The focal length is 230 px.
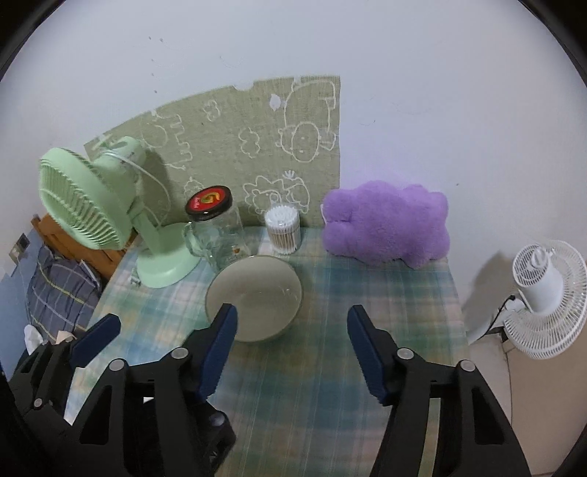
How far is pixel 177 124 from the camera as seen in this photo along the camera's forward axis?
31.8cm

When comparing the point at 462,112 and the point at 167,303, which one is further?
the point at 167,303

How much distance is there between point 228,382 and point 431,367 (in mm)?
274

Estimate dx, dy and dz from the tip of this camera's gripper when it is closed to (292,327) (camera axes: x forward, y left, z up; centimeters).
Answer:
(18.1, -0.1, -7.3)

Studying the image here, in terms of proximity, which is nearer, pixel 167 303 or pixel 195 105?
pixel 195 105

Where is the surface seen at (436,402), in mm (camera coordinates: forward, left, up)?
(202, -191, -200)

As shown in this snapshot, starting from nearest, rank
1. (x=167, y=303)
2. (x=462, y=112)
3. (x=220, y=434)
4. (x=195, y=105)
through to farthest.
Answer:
1. (x=220, y=434)
2. (x=462, y=112)
3. (x=195, y=105)
4. (x=167, y=303)

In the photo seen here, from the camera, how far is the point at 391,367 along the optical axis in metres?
0.070

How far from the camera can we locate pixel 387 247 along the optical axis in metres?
0.331

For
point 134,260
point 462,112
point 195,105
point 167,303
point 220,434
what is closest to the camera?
point 220,434

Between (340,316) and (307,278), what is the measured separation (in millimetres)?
84

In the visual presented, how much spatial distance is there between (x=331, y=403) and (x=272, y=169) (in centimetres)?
37.0

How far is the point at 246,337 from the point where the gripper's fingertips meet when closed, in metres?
0.145

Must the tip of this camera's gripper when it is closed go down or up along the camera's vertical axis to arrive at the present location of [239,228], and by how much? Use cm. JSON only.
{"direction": "up", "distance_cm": 7.2}

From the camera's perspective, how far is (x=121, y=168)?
0.270 meters

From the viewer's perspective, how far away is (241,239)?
0.342 meters

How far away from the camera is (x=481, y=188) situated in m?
0.309

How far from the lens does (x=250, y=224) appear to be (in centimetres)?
47.6

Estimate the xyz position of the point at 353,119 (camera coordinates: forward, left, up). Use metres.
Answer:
(0.287, -0.092, 0.196)

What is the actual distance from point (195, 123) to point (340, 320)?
39.5cm

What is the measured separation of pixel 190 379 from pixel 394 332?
0.960 ft

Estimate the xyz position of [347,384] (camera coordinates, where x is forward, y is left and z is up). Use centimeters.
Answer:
(24.6, -7.2, -17.0)

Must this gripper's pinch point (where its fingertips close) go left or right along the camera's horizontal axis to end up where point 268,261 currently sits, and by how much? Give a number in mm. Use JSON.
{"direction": "left", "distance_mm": 33}

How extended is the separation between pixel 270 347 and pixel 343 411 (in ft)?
0.434

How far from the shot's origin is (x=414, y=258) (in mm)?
334

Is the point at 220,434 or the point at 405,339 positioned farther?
the point at 405,339

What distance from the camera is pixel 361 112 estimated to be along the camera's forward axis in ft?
0.905
